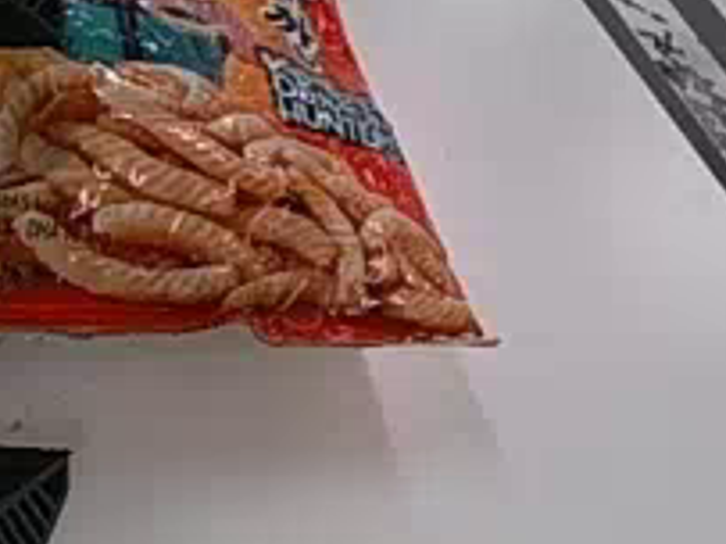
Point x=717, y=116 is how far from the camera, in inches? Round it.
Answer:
approximately 94 inches
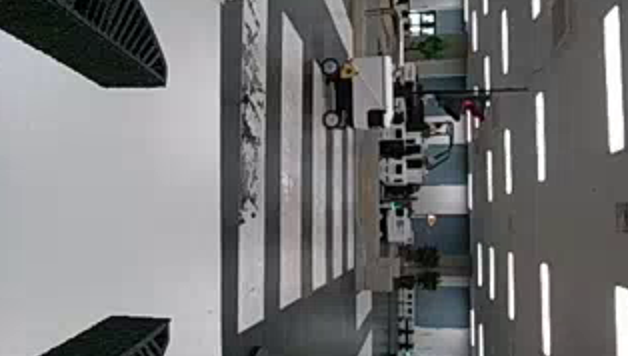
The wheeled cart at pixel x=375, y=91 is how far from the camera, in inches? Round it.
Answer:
approximately 176 inches
